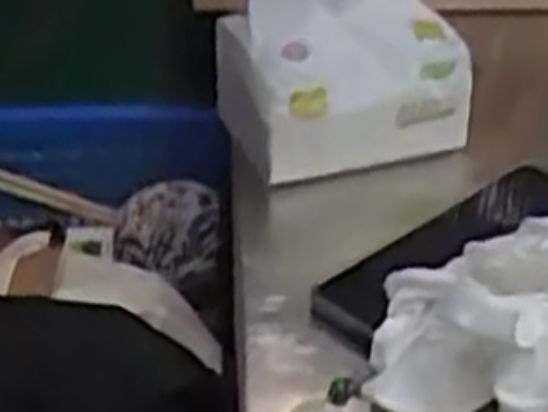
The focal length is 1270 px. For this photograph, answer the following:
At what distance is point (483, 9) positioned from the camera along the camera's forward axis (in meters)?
0.897

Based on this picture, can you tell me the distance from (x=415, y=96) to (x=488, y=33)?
23.9 centimetres

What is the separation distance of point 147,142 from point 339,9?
0.203 meters

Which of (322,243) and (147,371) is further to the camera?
(322,243)

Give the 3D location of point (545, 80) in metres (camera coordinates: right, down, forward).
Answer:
(0.203, -0.094, 0.941)

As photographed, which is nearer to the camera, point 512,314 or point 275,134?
point 512,314

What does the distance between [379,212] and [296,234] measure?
0.178ft

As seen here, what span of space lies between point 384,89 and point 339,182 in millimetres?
56

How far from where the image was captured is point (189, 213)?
83.2cm

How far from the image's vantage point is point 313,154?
26.66 inches

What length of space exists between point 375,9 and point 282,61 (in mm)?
73

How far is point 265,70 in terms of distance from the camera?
0.670m

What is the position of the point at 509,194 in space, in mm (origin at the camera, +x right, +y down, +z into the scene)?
(129, -6, 690)

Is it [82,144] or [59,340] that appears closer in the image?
[59,340]

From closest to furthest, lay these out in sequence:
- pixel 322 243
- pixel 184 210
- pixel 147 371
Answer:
pixel 147 371 → pixel 322 243 → pixel 184 210

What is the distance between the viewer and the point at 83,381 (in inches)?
23.17

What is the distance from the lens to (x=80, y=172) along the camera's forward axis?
34.59 inches

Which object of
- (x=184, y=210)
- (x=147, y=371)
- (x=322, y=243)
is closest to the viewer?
(x=147, y=371)

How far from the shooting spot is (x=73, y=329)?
642 millimetres

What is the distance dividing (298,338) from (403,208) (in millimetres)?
139

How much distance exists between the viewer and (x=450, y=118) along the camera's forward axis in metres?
0.707

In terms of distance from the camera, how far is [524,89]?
0.945 m

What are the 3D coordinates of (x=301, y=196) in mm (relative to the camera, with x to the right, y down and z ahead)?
(15, -5, 687)
